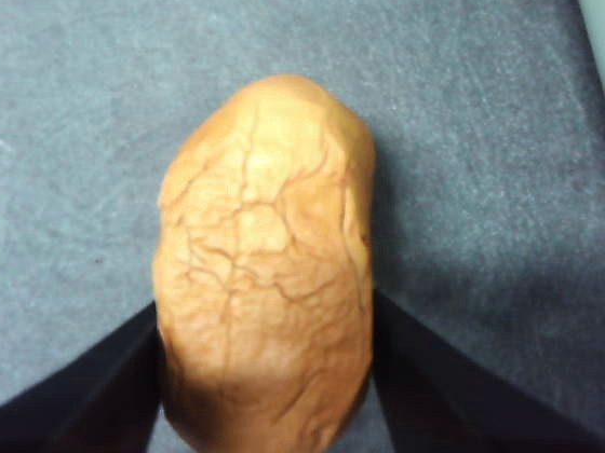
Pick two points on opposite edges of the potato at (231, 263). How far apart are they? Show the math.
Actual size ≈ 4.3 cm
Edges: (154, 262), (370, 265)
Size in pixels = √((370 - 154)² + (265 - 262)²) = 216 px
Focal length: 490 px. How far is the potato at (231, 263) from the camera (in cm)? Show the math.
Distance = focal length · actual size / size in pixels = 490 · 4.3 / 216 = 9.8 cm
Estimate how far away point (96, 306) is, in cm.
14.2
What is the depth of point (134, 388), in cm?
9.4
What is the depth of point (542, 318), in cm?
13.5
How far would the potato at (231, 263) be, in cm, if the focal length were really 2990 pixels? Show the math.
Distance = focal length · actual size / size in pixels = 2990 · 4.3 / 216 = 59.5 cm
